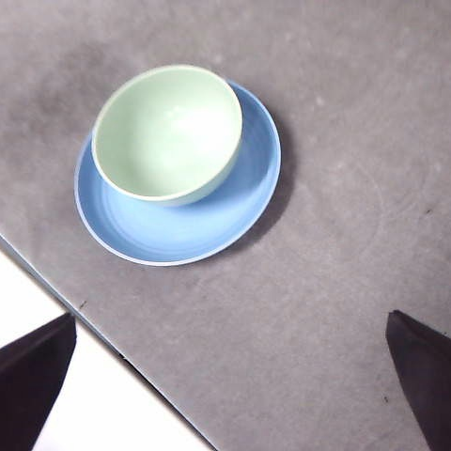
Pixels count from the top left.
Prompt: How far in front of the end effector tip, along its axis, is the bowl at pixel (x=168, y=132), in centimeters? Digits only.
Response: 32.8

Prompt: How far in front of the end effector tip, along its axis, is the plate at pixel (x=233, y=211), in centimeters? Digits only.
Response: 25.9

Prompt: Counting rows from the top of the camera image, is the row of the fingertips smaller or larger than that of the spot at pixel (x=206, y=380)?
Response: Smaller.

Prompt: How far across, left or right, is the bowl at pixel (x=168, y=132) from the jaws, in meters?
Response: left 0.063

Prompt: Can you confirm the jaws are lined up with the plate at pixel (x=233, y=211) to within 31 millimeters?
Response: No.

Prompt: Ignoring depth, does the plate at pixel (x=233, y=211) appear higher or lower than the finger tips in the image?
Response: Higher.

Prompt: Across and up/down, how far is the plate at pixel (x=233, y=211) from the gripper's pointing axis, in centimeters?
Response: right 0.2; down 5.7

